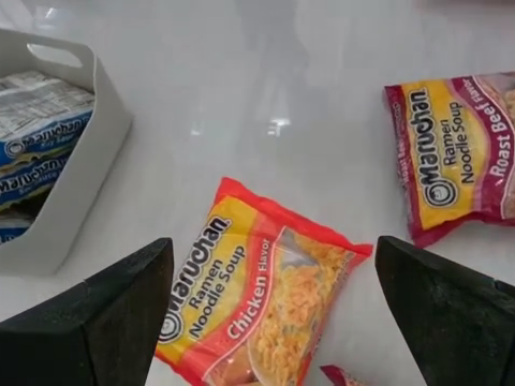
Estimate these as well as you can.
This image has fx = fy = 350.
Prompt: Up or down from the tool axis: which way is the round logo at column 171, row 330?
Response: In the gripper frame, the vertical direction toward the round logo at column 171, row 330 is down.

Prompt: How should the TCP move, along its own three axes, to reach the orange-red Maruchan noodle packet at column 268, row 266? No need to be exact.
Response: In the end effector's own frame, reaching the orange-red Maruchan noodle packet at column 268, row 266 takes a move of 1 cm to the right, 7 cm down and 11 cm forward.

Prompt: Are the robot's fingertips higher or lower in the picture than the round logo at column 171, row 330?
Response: In the picture, the robot's fingertips appear higher than the round logo at column 171, row 330.

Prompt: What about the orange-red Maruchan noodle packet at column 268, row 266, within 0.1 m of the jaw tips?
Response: No.

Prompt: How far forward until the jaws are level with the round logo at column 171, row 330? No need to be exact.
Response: The remaining forward travel before the fingers are even with the round logo at column 171, row 330 is 9 cm.

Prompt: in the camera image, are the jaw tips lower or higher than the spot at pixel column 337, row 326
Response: The jaw tips are higher in the camera image.

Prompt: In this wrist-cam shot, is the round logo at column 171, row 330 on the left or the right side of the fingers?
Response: Aligning the TCP with the round logo at column 171, row 330 requires a shift to the left.

